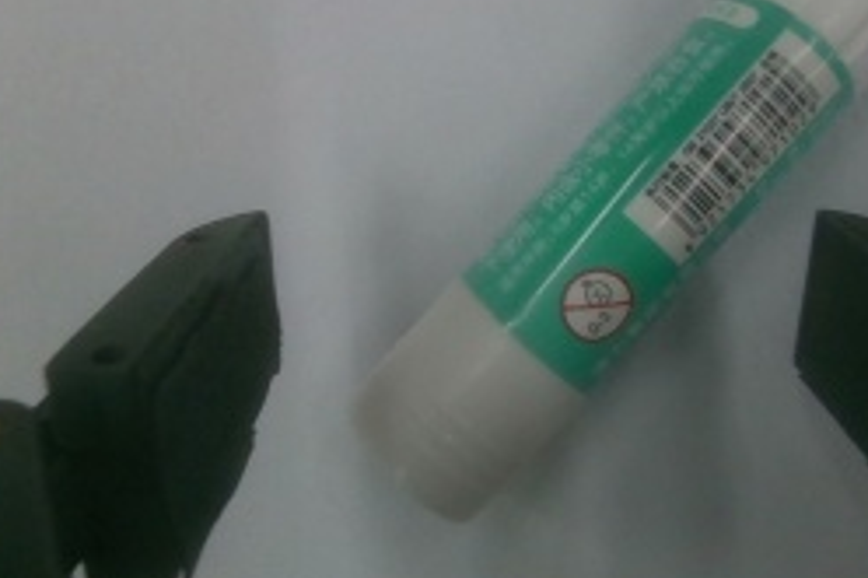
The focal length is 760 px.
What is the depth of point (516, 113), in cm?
13.3
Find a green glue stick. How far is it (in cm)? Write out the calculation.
Location: (477, 387)
Opposite edges: (574, 156), (692, 265)
Span in pixels = √((692 − 574)² + (265 − 156)²) = 161 px
Actual span ≈ 2.2 cm
Distance = focal length × actual span ÷ span in pixels = 760 × 2.2 ÷ 161 = 10.4 cm
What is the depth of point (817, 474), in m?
0.120
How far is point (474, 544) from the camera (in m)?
0.127
